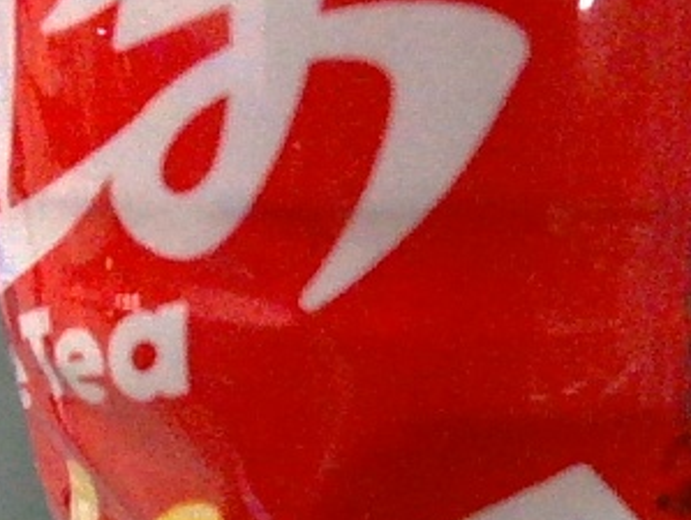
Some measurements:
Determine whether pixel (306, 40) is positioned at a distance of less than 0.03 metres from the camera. No.
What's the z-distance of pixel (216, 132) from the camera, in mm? Looks like 57 millimetres.
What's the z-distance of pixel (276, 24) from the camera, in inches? 2 inches, roughly.
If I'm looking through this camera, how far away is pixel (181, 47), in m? I'd estimate 0.06 metres.
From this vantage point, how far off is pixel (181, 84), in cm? About 6 centimetres.
